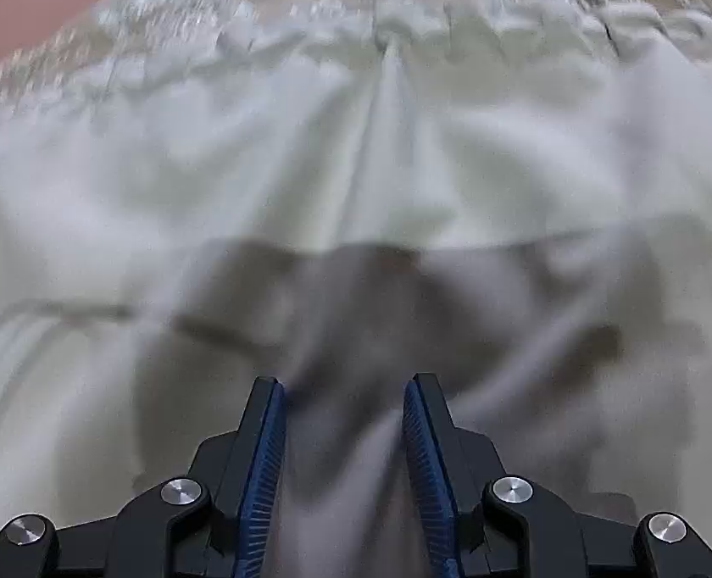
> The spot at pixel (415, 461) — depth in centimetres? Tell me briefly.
About 9.8 cm.
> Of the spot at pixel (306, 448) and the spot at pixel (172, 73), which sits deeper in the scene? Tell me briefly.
It's the spot at pixel (172, 73).
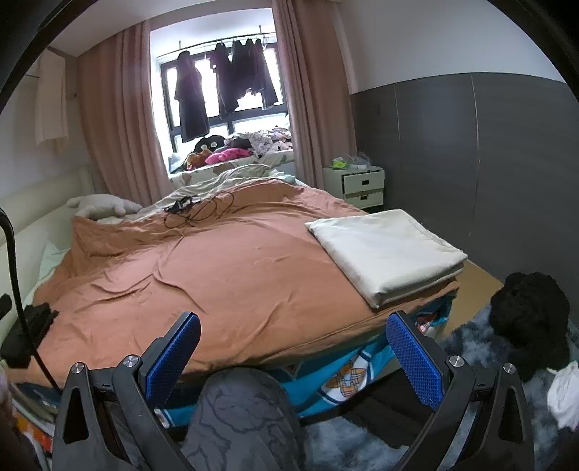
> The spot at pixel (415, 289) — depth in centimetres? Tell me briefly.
About 43.4 cm.
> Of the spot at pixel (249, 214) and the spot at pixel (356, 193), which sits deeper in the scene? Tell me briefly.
It's the spot at pixel (356, 193).
